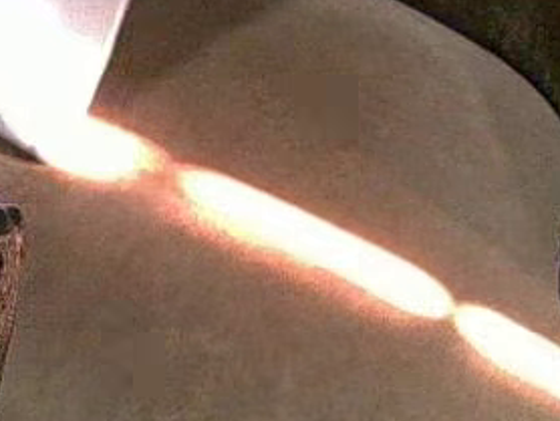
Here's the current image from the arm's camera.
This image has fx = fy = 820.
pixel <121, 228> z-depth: 47.9 cm
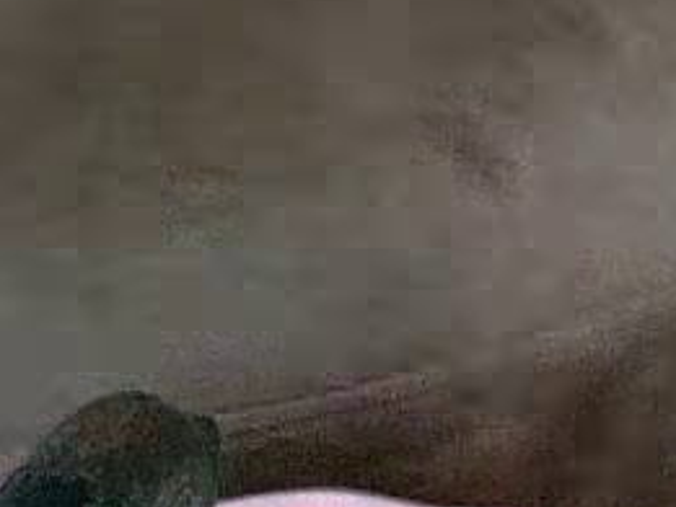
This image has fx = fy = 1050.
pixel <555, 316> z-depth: 20.0 cm
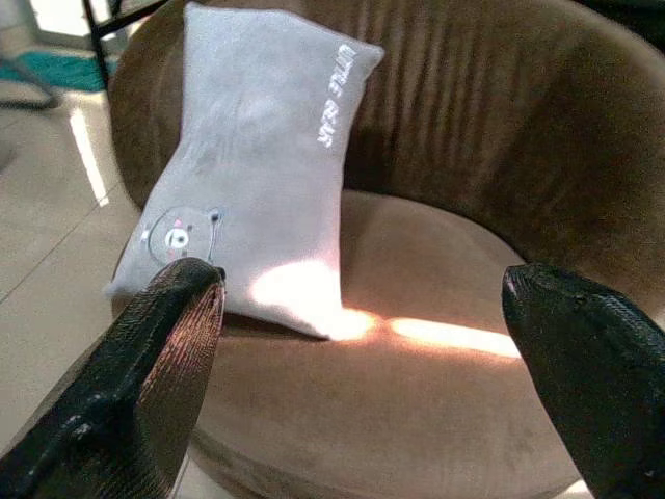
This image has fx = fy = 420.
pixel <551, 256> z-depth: 65.9 cm
